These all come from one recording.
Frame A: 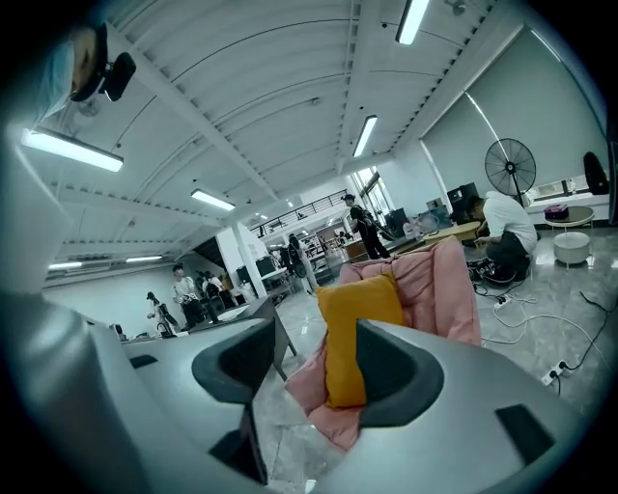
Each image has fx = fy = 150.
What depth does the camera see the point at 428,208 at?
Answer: around 3.33 m
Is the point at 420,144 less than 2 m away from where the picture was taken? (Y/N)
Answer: N
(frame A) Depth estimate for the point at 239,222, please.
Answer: around 4.26 m
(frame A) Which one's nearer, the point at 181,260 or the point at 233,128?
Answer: the point at 233,128
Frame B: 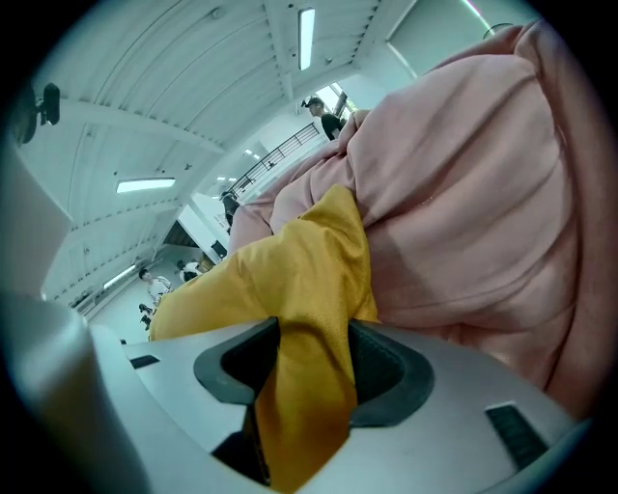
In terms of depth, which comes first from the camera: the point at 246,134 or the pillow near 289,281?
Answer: the pillow near 289,281
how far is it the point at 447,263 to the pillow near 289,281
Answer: around 0.12 m
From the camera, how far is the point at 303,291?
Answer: around 0.09 m
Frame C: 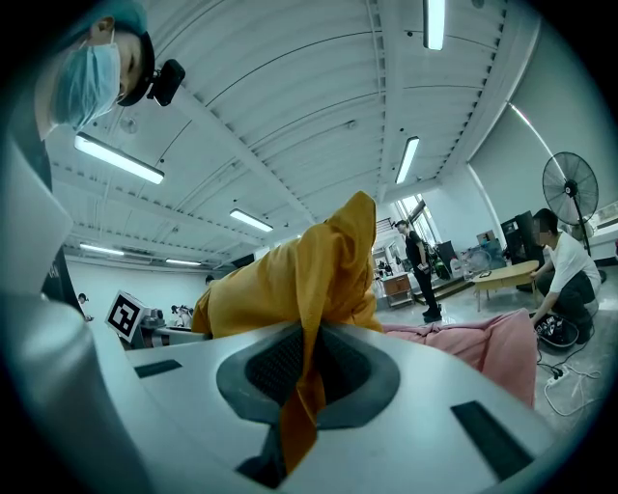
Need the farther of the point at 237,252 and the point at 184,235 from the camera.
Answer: the point at 237,252
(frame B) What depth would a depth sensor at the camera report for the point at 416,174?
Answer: around 0.08 m
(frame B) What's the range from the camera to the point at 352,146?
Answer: around 0.13 m
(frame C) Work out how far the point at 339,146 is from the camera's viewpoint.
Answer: around 1.97 m
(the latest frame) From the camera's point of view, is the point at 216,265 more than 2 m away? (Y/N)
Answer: Y
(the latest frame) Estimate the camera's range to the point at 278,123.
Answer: around 1.39 m
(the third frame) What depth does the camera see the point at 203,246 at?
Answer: around 3.90 m
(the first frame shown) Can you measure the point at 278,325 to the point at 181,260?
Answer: around 4.68 m
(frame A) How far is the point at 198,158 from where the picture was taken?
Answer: around 1.65 m
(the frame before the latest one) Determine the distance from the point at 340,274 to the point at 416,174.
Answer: around 0.09 m
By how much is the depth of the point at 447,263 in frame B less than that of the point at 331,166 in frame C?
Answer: 2.28 m
